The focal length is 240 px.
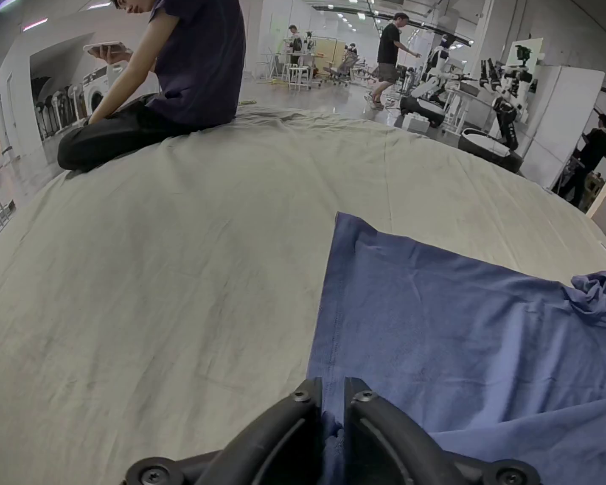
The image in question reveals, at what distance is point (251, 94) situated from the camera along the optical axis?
12.802 feet

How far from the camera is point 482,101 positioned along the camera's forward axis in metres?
2.540

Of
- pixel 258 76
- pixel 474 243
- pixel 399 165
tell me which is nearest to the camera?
pixel 474 243

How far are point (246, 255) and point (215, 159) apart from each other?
26.7 centimetres

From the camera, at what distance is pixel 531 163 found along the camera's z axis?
2038 mm

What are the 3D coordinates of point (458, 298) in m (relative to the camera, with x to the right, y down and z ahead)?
(0.163, 0.055, 0.214)

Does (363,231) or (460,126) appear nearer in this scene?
(363,231)

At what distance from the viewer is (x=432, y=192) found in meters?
0.392

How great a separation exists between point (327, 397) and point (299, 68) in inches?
209.39

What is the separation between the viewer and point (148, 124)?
1.662 feet

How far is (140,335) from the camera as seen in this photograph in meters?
0.169

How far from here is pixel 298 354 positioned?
0.557 feet

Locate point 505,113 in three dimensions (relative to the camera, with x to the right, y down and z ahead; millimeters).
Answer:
(1918, -1382, 1614)

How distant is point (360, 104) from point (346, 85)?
2141 millimetres

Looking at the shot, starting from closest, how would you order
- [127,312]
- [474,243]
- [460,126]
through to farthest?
[127,312], [474,243], [460,126]

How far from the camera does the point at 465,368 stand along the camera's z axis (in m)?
0.156

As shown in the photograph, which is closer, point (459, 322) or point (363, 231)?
point (459, 322)

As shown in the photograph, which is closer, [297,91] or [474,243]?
[474,243]

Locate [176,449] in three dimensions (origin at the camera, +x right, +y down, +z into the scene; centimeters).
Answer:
(-9.2, 13.4, 10.8)

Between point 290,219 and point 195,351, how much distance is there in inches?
7.20

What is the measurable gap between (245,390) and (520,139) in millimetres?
4090

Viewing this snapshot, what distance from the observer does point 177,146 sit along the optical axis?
48.5 centimetres

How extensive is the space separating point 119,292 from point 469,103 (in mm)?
4334
